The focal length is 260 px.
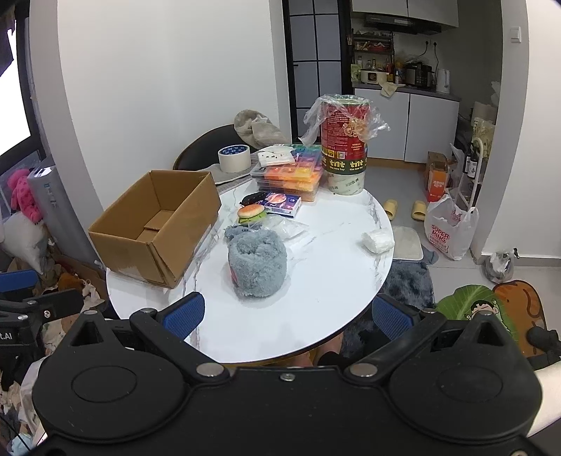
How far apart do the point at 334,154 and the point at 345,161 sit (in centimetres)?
2.5

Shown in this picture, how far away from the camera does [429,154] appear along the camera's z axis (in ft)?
6.155

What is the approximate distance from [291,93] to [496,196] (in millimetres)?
2217

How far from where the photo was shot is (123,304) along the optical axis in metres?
0.343

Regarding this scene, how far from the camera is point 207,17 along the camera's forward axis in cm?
78.9

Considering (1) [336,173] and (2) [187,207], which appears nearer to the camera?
(2) [187,207]

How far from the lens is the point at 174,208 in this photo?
52.3cm

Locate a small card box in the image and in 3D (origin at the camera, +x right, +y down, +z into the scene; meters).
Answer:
(282, 203), at (-0.010, -0.053, 0.498)

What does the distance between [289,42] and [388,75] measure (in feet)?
3.526

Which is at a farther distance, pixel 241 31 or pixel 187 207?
pixel 241 31

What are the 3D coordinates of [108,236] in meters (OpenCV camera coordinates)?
(-0.267, 0.007, 0.322)

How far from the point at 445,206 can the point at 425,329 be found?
1484mm

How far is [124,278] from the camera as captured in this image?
15.25 inches

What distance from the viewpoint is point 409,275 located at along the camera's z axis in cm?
124.8

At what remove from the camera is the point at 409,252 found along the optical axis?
54.41 inches

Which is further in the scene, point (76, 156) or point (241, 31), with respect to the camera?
point (241, 31)

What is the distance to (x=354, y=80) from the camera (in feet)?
6.759

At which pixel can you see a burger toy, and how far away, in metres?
(251, 214), 0.451 metres

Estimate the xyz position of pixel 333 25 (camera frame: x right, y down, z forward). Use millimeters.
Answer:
(460, -2063, 1975)
